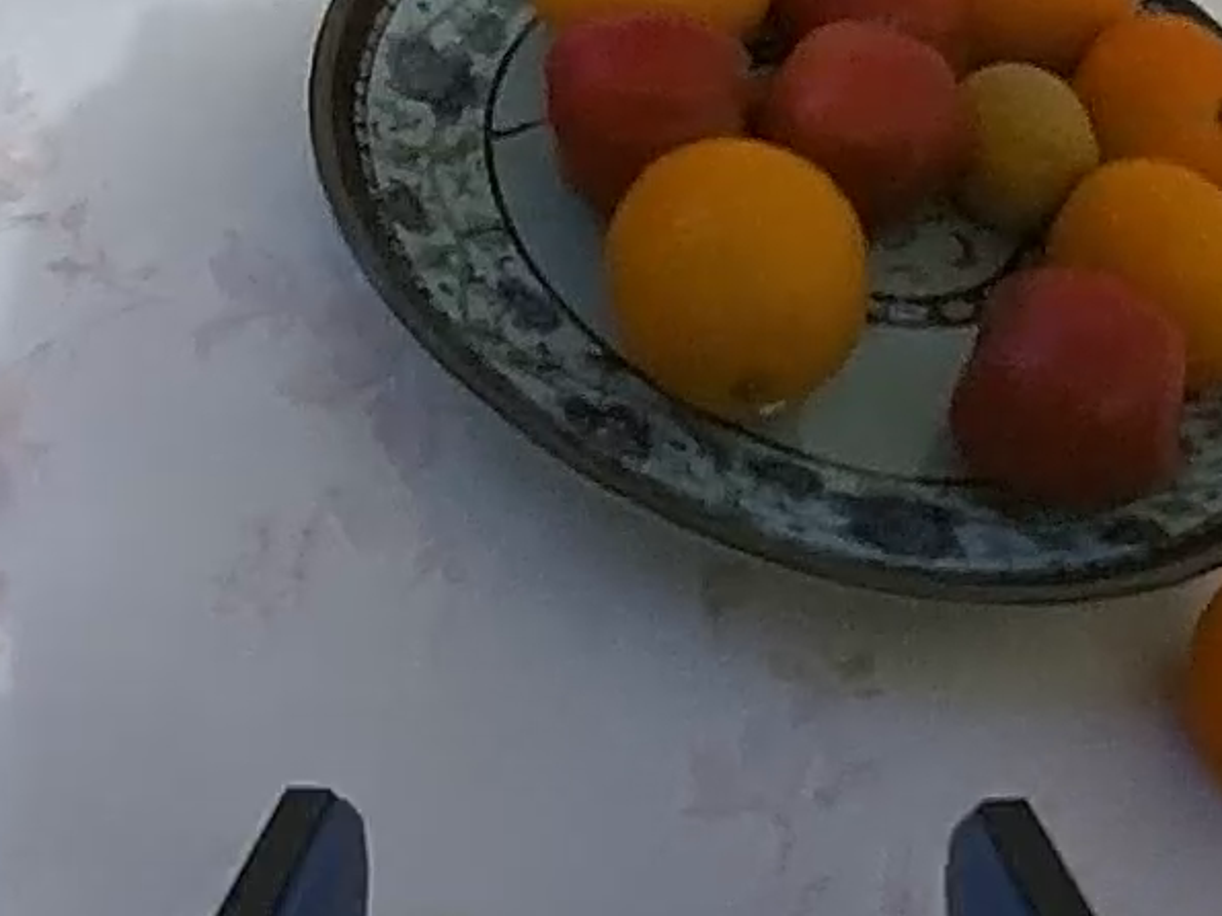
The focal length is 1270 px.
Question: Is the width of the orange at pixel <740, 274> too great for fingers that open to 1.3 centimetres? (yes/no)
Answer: Yes

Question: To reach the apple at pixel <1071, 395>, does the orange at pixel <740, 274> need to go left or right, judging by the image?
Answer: right

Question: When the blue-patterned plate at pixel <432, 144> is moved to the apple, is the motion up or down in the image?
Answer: down

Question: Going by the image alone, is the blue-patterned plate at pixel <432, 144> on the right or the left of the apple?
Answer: left

